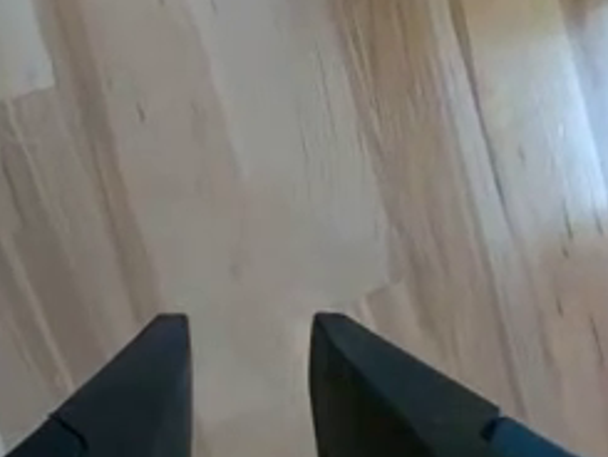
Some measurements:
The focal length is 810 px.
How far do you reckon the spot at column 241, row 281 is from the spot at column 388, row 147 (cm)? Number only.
6
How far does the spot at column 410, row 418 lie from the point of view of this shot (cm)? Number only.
8
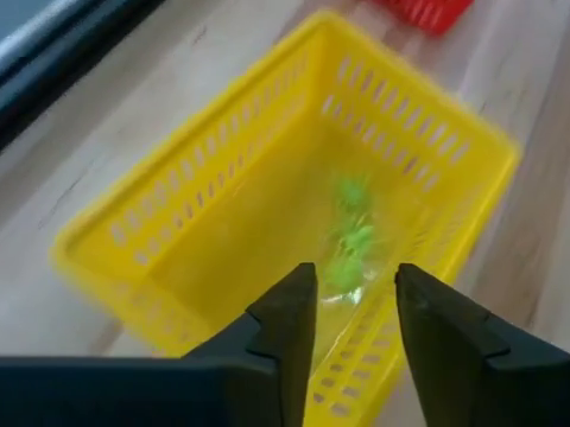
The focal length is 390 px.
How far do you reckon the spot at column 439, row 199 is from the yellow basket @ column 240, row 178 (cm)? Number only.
10
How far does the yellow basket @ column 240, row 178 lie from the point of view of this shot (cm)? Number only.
19
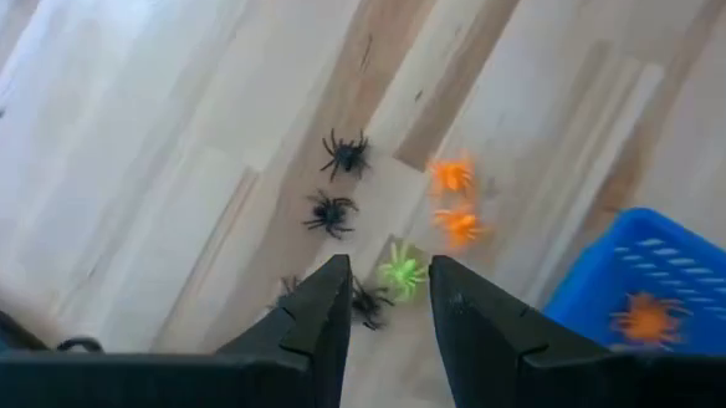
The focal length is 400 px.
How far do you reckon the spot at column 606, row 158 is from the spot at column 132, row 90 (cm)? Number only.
30
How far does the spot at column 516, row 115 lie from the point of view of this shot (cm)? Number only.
23
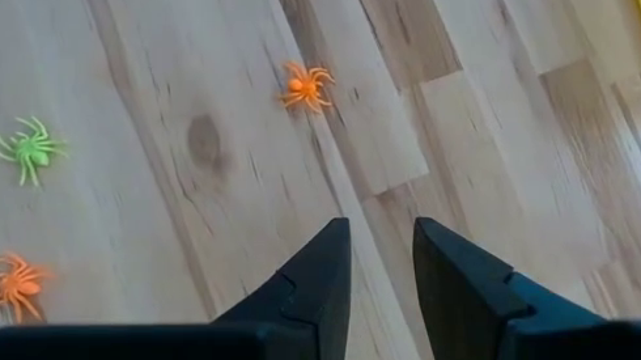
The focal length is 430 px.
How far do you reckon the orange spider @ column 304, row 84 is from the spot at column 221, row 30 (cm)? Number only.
5
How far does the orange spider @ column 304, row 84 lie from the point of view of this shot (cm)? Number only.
23
